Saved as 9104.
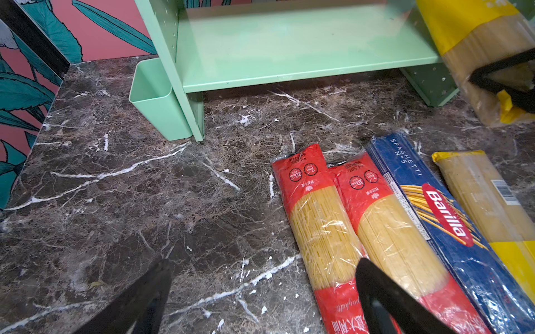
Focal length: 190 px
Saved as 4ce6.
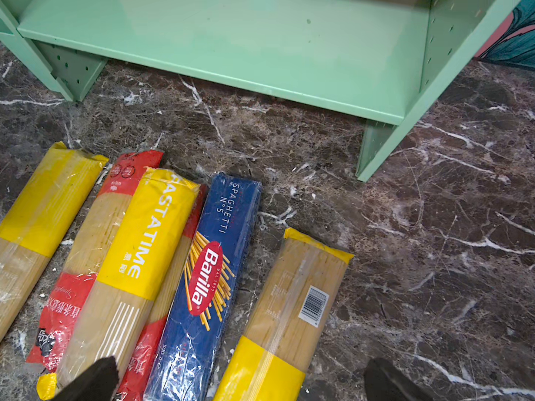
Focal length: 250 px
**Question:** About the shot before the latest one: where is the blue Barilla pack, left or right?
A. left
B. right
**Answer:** B.

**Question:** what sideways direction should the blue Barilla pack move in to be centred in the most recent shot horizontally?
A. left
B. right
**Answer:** B.

